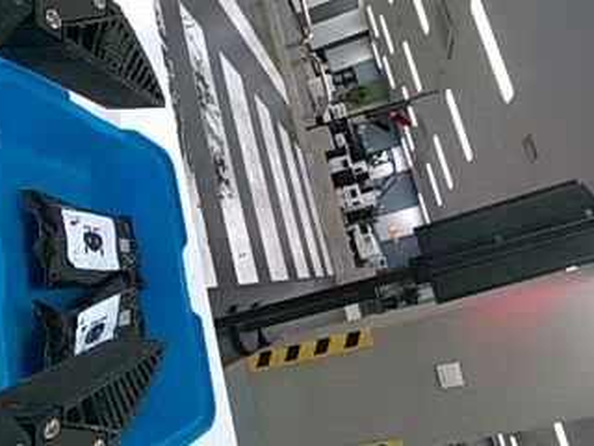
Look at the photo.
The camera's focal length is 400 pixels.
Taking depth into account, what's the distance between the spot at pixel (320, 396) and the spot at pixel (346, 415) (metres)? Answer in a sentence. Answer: My estimate is 0.18m.
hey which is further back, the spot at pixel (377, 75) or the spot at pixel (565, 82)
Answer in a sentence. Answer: The more distant is the spot at pixel (377, 75).
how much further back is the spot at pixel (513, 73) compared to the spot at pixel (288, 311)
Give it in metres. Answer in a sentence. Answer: The gap is 2.24m.
